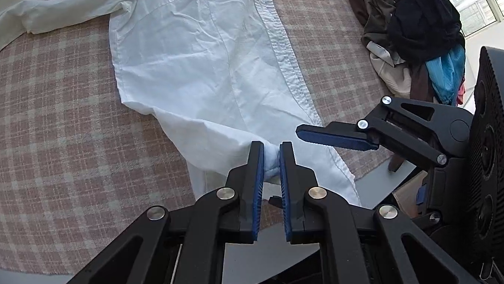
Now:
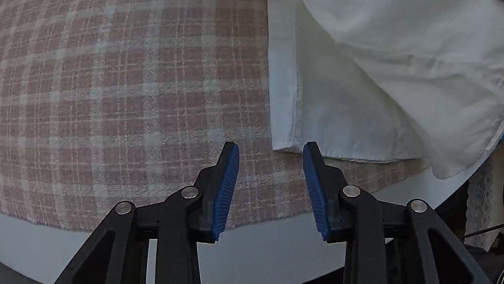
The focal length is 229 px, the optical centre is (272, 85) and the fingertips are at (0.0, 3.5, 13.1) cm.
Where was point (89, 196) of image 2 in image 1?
[83, 249]
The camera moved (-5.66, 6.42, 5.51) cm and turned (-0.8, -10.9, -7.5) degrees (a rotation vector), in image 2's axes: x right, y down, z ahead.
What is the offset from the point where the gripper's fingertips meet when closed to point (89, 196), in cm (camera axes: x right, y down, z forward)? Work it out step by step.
Same point in image 1: (83, 249)
Lens distortion: too large to triangulate
Estimated depth ≈ 12.1 cm
Right of the camera ≈ -14.4 cm
Down from the camera ≈ 8.7 cm
From the fingertips = (right, down, depth) - fingertips = (-14.4, 8.7, 12.1) - (0.0, 3.5, 13.1) = (-14.4, 5.2, -1.0) cm
Between the fingers? no
